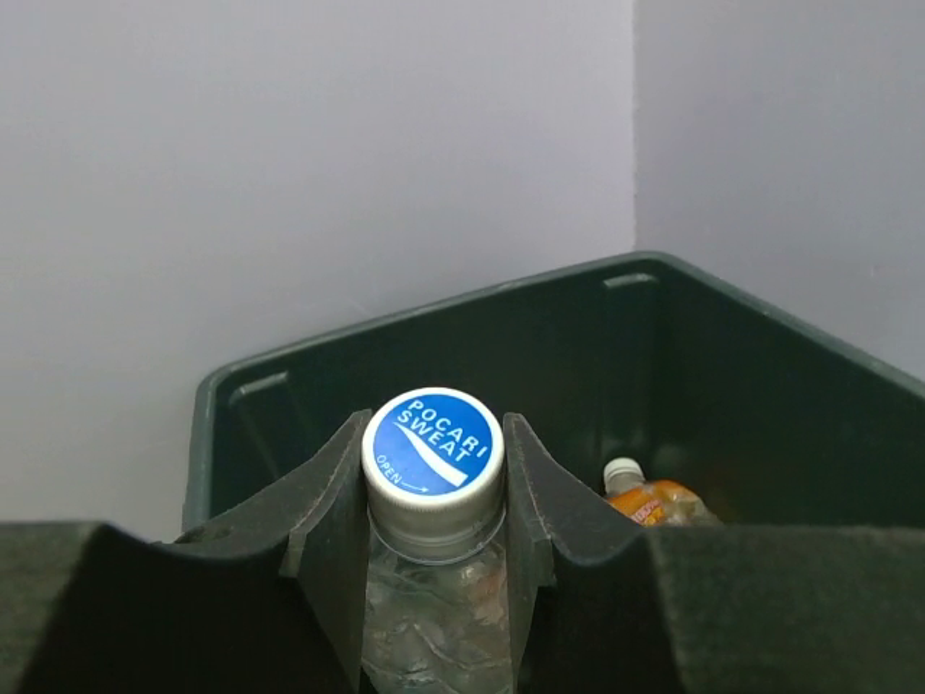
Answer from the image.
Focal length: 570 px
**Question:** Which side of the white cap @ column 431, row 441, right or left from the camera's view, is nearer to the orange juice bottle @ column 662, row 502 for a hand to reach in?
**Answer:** Right

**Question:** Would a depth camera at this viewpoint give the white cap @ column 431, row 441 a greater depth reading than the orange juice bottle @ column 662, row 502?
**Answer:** No

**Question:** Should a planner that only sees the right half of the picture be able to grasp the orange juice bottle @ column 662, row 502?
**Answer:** Yes

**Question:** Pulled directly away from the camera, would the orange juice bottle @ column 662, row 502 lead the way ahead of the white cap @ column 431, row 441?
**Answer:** Yes

